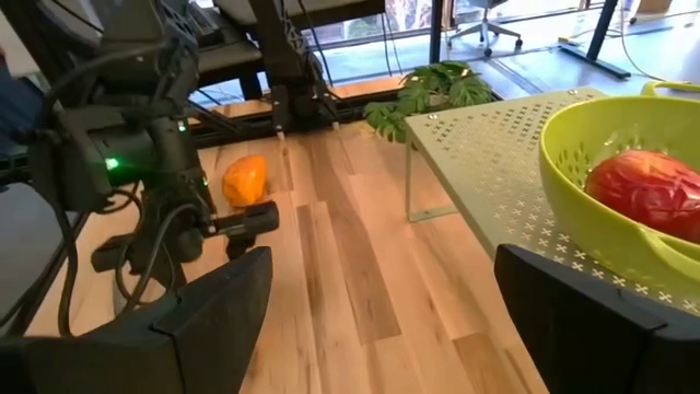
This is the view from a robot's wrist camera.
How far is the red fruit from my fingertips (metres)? 0.165 metres
